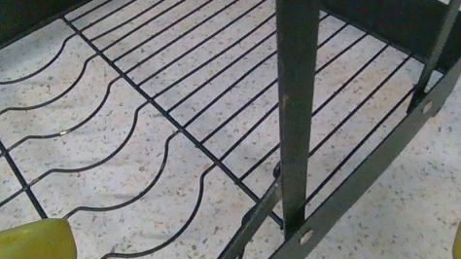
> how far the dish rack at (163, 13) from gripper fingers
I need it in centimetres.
My estimate: 29.7 centimeters.
